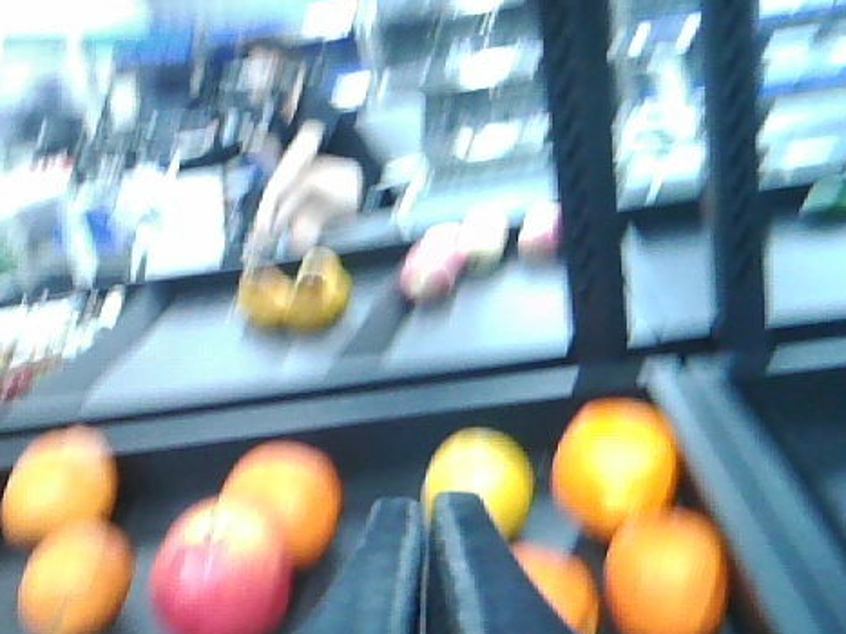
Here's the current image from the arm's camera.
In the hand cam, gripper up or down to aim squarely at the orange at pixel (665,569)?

down

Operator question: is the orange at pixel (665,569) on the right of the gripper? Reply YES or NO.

YES

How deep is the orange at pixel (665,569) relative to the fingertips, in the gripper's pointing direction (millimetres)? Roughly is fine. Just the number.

337

